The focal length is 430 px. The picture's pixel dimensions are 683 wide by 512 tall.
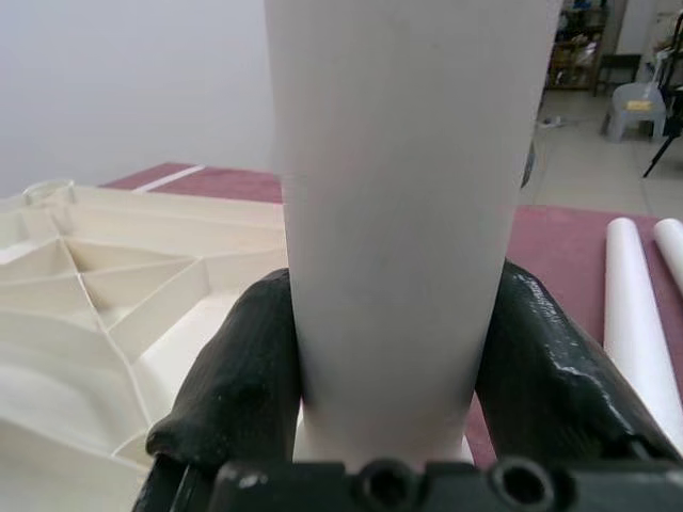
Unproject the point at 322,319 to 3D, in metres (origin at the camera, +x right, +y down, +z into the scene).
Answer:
(-0.003, 0.011, 0.067)

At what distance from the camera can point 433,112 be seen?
53 mm

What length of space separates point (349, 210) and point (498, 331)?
3.3 cm

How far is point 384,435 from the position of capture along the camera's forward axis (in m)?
0.077

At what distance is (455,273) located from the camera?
61 millimetres

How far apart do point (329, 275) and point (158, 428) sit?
0.109 feet

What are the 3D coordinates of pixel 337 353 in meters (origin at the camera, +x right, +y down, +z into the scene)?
(-0.001, 0.016, 0.069)

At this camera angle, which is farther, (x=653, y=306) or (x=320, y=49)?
(x=653, y=306)

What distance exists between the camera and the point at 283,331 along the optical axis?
0.232 feet

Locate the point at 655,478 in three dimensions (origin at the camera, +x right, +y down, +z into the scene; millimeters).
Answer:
(44, 32, 61)

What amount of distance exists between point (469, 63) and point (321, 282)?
1.39 inches

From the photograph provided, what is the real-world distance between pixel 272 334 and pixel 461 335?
3.0cm

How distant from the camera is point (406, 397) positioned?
7.1 centimetres

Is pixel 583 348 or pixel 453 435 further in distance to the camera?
pixel 453 435

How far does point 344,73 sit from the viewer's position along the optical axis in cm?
5.3

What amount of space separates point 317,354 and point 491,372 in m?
0.030

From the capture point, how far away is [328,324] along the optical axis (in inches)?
2.65

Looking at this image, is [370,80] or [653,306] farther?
[653,306]

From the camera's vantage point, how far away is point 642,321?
26.7 cm

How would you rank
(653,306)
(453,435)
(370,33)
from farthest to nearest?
1. (653,306)
2. (453,435)
3. (370,33)

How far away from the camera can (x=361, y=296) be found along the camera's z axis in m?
0.062

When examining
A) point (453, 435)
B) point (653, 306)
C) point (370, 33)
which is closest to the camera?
point (370, 33)
